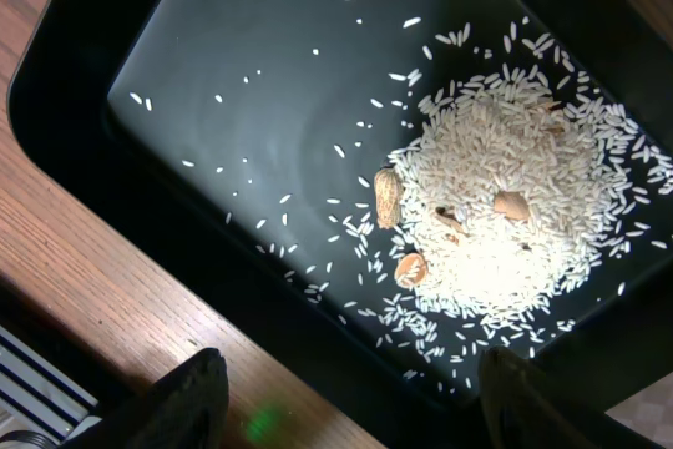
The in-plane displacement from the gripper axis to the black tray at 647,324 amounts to 13.4 cm to the right and 4.7 cm down.
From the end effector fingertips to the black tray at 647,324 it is 15.9 cm.
